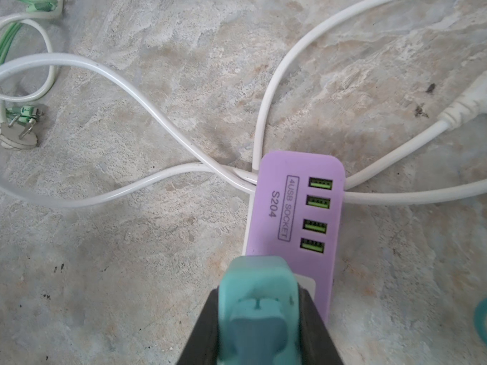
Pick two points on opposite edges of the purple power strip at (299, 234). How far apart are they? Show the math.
Physical span ≈ 4.8 cm
Opposite edges: (249, 229), (337, 239)
Apparent span = √((337 - 249)² + (239 - 229)²) = 89 px
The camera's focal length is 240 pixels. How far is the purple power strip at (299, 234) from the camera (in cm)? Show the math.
Distance = focal length × physical span / apparent span = 240 × 4.8 / 89 = 12.9 cm
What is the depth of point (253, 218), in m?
0.14
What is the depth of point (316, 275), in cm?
12.5
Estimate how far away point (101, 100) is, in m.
0.26
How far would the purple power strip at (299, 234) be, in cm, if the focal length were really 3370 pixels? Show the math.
Distance = focal length × physical span / apparent span = 3370 × 4.8 / 89 = 181.8 cm
